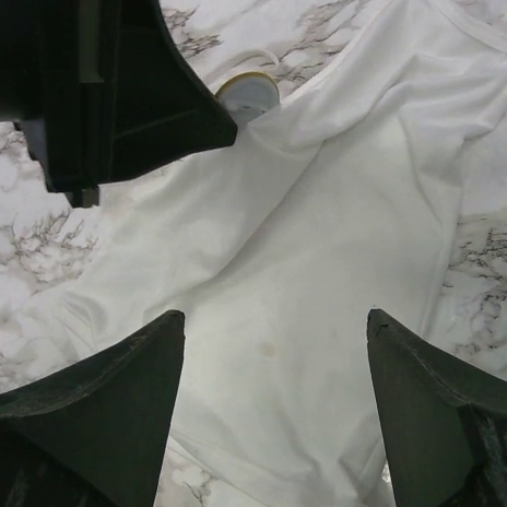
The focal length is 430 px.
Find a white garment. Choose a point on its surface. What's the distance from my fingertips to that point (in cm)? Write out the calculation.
Where the fingertips would meet: at (273, 321), depth: about 14.9 cm
White garment: at (278, 283), depth: about 28.9 cm
Forward = object depth - fingertip depth = 28.9 - 14.9 = 14.0 cm
Right of the fingertips: about -0.3 cm
Down from the fingertips: about -0.7 cm
Straight-line distance = sqrt(forward^2 + right^2 + down^2) = sqrt(14.0^2 + (-0.3)^2 + (-0.7)^2) = 14.0 cm
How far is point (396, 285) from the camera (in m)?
0.252
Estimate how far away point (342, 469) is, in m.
0.245
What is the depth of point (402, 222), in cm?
25.8
